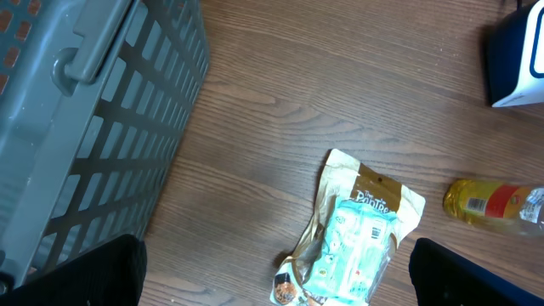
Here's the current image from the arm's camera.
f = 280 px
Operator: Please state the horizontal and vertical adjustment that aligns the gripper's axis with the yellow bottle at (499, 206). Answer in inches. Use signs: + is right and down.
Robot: [10.1, 4.6]
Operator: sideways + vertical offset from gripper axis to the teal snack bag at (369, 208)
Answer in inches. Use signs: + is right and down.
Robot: [4.8, 5.7]
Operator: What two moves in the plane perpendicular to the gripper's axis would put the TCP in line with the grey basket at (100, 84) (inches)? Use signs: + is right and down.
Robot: [-3.4, -1.7]
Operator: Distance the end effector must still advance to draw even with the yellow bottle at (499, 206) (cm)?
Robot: 18.1
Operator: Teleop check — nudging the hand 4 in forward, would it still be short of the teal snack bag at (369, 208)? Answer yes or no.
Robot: yes
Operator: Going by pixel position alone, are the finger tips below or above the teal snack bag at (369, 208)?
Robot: below
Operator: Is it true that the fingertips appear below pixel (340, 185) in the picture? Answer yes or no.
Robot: yes
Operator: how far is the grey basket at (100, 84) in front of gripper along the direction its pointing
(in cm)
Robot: 7.1
